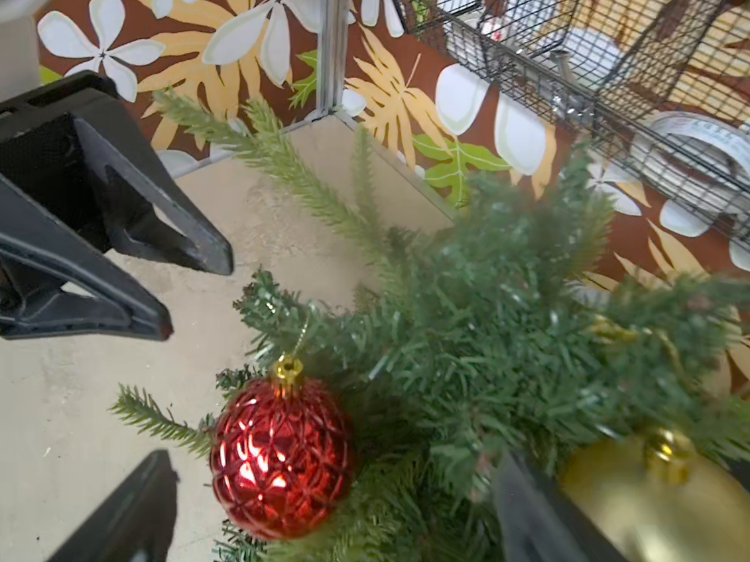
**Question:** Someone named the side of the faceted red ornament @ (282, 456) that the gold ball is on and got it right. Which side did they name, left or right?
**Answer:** Right

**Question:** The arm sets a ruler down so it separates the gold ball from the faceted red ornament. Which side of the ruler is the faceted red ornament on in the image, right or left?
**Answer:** Left

